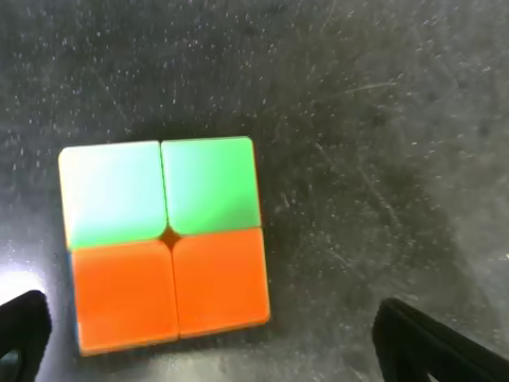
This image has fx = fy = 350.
**Question:** Based on this wrist cam shot, is the cube at (163, 243) left of where the TCP is now?
**Answer:** Yes

**Question:** Give me the range from the camera to the cube at (163, 243). (Unit: cm)
**Answer:** 9.4 cm

